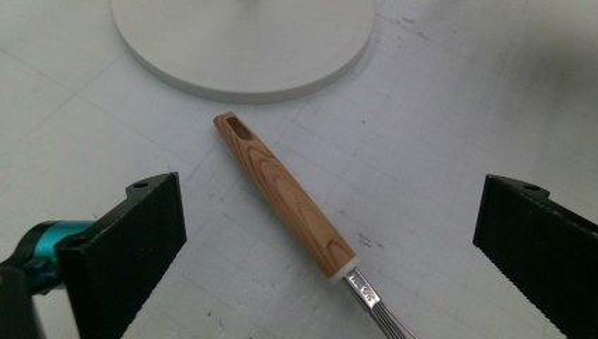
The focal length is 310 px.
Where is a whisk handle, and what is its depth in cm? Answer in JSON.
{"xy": [285, 194], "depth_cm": 16.9}
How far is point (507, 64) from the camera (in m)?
0.26
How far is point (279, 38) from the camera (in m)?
0.23
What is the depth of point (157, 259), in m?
0.08
